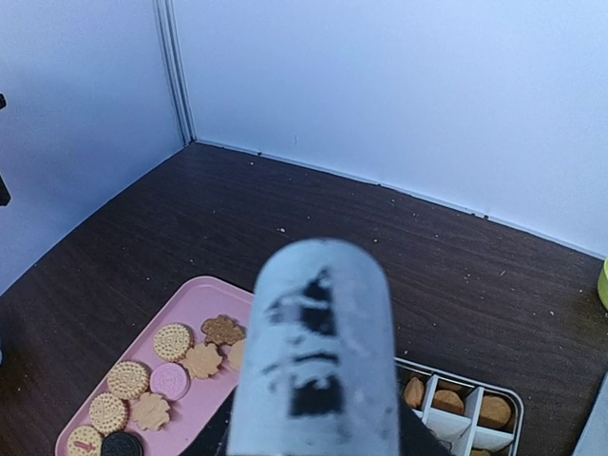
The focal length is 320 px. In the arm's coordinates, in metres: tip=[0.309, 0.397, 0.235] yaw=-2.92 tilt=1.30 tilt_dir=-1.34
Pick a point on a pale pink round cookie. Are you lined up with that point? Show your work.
Pale pink round cookie: at (169, 380)
Spot straight below the gripper: (313, 398)
Gap right in the image ≈ -0.160 m
Gap up in the image ≈ 0.087 m
Image right, in the arm's axes = (cos(yaw), sin(yaw)) = (cos(-2.92), sin(-2.92)) = (-0.976, -0.220)
Image up, in the arm's axes = (-sin(yaw), cos(yaw)) = (0.220, -0.976)
Move = gap right * image right + gap up * image up = -0.160 * (-0.976, -0.220) + 0.087 * (0.220, -0.976) = (0.175, -0.050) m
New position = tip + move = (0.309, 0.397) + (0.175, -0.050) = (0.484, 0.347) m
Distance to move = sqrt(0.175^2 + (-0.050)^2) = 0.182 m
Lined up (within 0.02 m)? 0.182 >= 0.02, so no
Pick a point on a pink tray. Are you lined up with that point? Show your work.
Pink tray: at (203, 298)
Spot straight below the gripper: (313, 398)
Gap right in the image ≈ -0.144 m
Gap up in the image ≈ 0.204 m
Image right, in the arm's axes = (cos(yaw), sin(yaw)) = (cos(-2.92), sin(-2.92)) = (-0.976, -0.220)
Image up, in the arm's axes = (-sin(yaw), cos(yaw)) = (0.220, -0.976)
Move = gap right * image right + gap up * image up = -0.144 * (-0.976, -0.220) + 0.204 * (0.220, -0.976) = (0.185, -0.167) m
New position = tip + move = (0.309, 0.397) + (0.185, -0.167) = (0.494, 0.230) m
Distance to move = sqrt(0.185^2 + (-0.167)^2) = 0.249 m
Lined up (within 0.02 m)? 0.249 >= 0.02, so no
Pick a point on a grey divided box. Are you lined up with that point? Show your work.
Grey divided box: at (459, 432)
Spot straight below the gripper: (313, 398)
Gap right in the image ≈ 0.122 m
Gap up in the image ≈ 0.020 m (measured in the arm's xy plane; from this camera angle, the point appears below the landing spot)
Image right, in the arm's axes = (cos(yaw), sin(yaw)) = (cos(-2.92), sin(-2.92)) = (-0.976, -0.220)
Image up, in the arm's axes = (-sin(yaw), cos(yaw)) = (0.220, -0.976)
Move = gap right * image right + gap up * image up = 0.122 * (-0.976, -0.220) + 0.020 * (0.220, -0.976) = (-0.115, -0.046) m
New position = tip + move = (0.309, 0.397) + (-0.115, -0.046) = (0.194, 0.351) m
Distance to move = sqrt((-0.115)^2 + (-0.046)^2) = 0.124 m
Lined up (within 0.02 m)? 0.124 >= 0.02, so no
